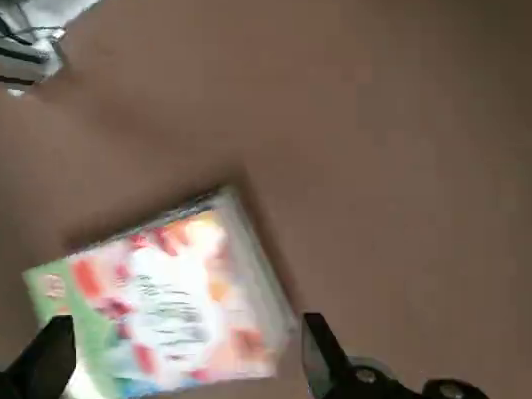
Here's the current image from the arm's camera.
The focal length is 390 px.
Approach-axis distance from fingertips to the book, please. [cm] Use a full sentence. The axial distance from the jaws to the book is 23.6 centimetres.
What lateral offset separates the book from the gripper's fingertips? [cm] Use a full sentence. For the fingers to line up with the book, the hand should shift 3.0 centimetres to the left.
